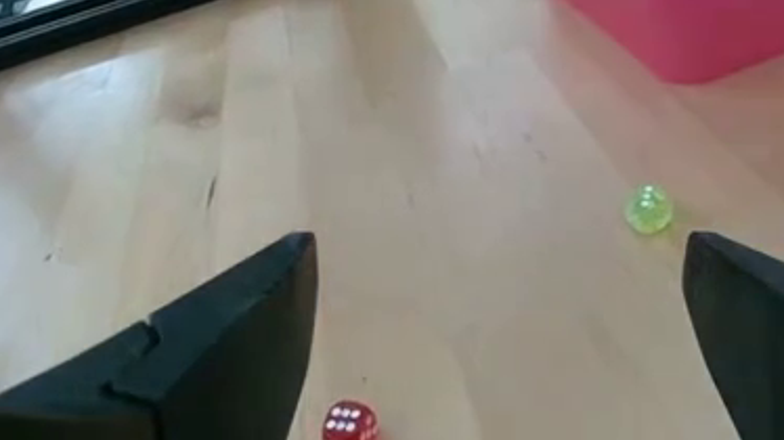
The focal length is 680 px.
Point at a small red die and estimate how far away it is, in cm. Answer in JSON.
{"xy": [349, 424], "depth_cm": 21.8}
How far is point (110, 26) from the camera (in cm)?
59.1
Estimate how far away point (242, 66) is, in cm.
47.7
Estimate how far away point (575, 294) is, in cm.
25.3
